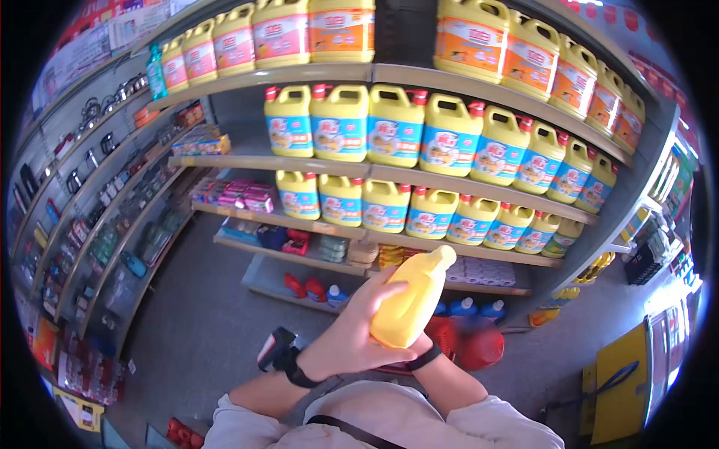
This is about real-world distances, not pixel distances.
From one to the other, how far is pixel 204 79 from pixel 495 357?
1.966m

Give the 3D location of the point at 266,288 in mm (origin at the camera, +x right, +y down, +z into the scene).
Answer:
(-604, 427, 1404)

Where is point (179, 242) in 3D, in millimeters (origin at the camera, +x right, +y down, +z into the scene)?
(-1760, 182, 1764)

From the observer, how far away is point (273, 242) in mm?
1081

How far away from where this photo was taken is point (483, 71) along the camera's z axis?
363mm

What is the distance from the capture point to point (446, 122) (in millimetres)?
489

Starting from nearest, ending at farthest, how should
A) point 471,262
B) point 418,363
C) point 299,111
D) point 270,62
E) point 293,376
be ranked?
point 293,376 < point 418,363 < point 270,62 < point 299,111 < point 471,262

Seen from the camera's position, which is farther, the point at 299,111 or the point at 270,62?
the point at 299,111

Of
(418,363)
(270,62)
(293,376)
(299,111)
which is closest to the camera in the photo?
(293,376)

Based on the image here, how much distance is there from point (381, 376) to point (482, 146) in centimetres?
133.2

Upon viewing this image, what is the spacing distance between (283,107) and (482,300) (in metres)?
1.311

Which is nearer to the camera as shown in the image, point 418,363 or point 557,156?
point 418,363

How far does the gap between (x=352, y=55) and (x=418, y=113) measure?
0.213m

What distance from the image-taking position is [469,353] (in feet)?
3.827

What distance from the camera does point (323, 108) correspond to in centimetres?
52.2

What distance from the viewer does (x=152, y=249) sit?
1451mm

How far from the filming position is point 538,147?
0.460 meters

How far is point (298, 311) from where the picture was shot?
4.982ft

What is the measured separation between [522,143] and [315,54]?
572 mm

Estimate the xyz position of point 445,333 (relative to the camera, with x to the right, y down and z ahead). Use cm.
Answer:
(53.1, 66.4, 120.9)

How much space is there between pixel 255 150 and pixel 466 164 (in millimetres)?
1298

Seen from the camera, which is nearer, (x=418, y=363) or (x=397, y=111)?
(x=418, y=363)

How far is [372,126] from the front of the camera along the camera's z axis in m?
0.560
